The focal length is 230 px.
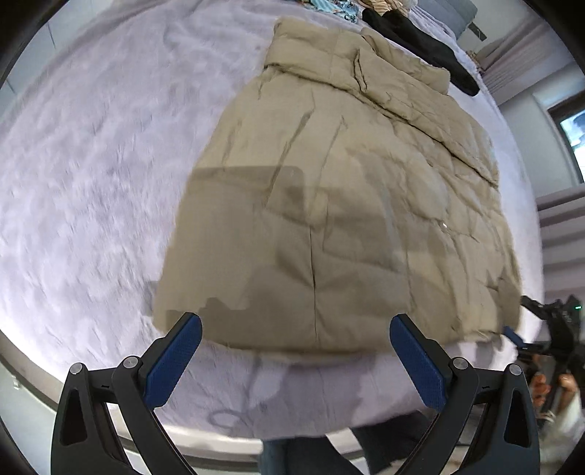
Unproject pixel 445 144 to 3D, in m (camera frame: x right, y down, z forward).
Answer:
(0.276, -0.192, 0.313)

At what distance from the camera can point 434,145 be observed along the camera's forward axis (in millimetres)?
314

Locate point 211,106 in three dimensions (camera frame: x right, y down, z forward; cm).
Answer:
(-10.0, -16.9, 21.6)

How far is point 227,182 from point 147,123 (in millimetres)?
147

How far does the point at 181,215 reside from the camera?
171 mm

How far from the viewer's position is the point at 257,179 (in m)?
0.188

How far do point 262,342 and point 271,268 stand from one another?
59 millimetres

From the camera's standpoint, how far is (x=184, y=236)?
0.545 feet

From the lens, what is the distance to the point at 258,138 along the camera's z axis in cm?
19.8

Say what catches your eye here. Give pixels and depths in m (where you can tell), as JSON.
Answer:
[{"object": "black garment", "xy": [420, 44]}, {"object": "large beige quilted coat", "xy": [329, 190], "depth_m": 0.206}, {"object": "pale lilac fuzzy bed cover", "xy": [91, 164]}]

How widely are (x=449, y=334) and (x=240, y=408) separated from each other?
244 millimetres

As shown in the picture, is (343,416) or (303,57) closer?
(343,416)

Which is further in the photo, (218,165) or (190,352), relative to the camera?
(218,165)

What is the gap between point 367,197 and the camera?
0.218 m

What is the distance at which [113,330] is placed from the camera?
5.63 inches

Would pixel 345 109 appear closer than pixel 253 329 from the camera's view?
No

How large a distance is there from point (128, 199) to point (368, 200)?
24.2cm

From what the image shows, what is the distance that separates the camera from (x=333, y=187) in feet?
0.684
